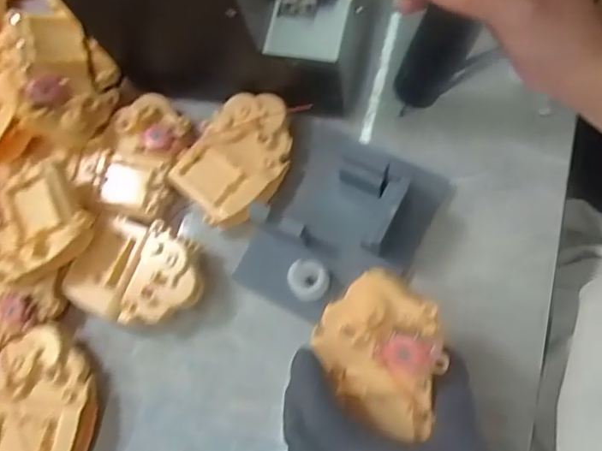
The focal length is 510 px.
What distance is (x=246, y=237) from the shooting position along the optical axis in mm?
385

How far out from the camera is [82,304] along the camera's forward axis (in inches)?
14.31

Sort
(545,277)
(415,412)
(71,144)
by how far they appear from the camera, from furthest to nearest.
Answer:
(71,144)
(545,277)
(415,412)

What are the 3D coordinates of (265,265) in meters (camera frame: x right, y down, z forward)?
(-0.027, 0.030, 0.375)

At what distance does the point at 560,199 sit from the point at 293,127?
0.198m

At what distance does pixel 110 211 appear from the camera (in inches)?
14.85

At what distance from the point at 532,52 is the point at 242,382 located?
0.911ft

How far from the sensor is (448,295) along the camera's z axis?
1.152 ft

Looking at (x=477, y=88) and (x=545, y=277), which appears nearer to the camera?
(x=545, y=277)

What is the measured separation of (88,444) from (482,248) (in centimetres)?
30.7

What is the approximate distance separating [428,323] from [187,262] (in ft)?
0.567

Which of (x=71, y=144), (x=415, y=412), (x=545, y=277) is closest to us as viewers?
(x=415, y=412)

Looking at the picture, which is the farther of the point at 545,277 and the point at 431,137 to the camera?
the point at 431,137

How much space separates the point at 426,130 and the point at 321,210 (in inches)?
4.07

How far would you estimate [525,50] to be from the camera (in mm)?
263

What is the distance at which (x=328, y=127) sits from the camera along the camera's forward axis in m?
0.391

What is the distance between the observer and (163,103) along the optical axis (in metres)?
0.398

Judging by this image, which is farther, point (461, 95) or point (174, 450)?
point (461, 95)

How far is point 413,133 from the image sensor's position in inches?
15.28

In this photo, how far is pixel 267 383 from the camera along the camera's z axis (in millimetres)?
359

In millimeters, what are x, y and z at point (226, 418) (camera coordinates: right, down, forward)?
(-52, 135, 355)

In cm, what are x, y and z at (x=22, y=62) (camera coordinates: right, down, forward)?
(-19.8, -11.6, 36.0)

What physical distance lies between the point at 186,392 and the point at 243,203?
0.142 meters
